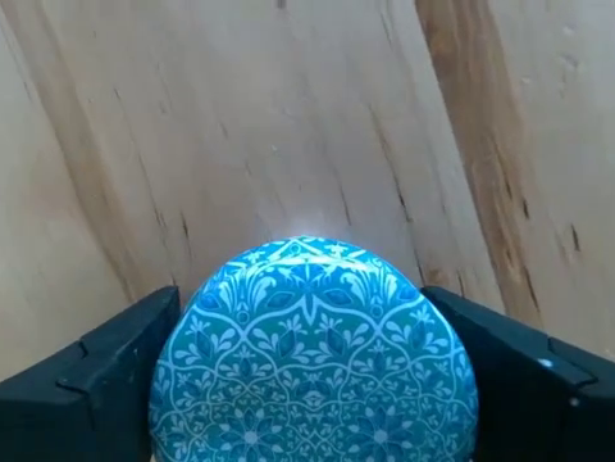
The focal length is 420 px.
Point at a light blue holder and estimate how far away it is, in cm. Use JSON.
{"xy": [313, 371], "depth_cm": 7.4}
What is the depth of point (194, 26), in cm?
9.8
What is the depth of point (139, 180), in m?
0.105
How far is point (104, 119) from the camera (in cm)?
10.4
